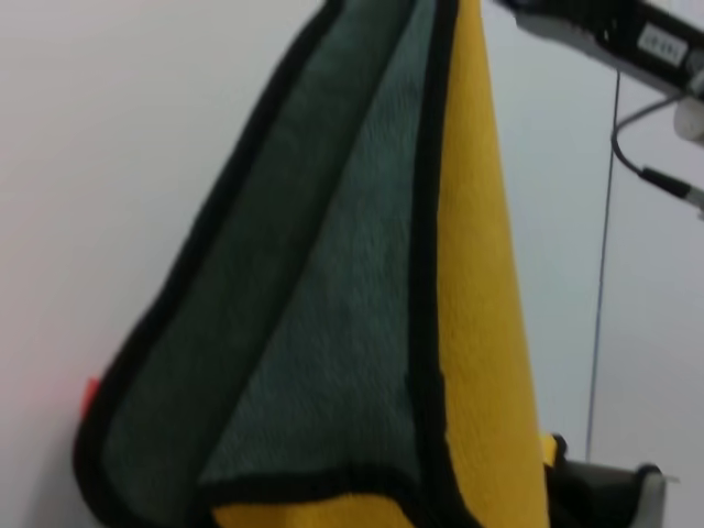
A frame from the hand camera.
**Question:** Depth to pixel (627, 152), please. Measure in centimeters. Just the number.
**Answer:** 93.3

**Question:** camera-to-pixel (221, 22) minus camera-to-pixel (47, 337) in centimeters? Just the number.
**Answer:** 8.9

**Question:** Depth estimate for pixel (53, 243), please. Measure in centimeters. Just the number.
**Answer:** 43.0

**Question:** What's the distance to pixel (627, 188) from the camera position in centimeters? Just the number.
**Answer:** 92.2

